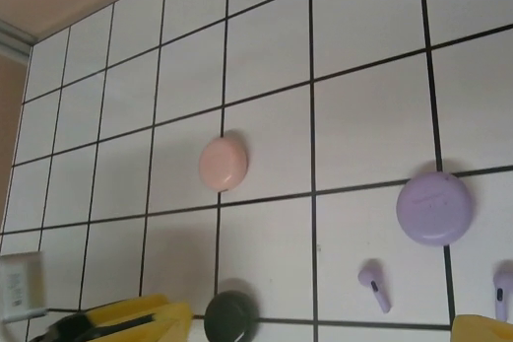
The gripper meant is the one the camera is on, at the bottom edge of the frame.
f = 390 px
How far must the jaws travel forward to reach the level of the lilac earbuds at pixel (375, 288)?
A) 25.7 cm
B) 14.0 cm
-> B
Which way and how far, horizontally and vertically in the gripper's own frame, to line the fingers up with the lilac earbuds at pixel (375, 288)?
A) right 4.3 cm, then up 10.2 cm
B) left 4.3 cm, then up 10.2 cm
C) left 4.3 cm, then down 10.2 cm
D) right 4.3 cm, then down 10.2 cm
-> D
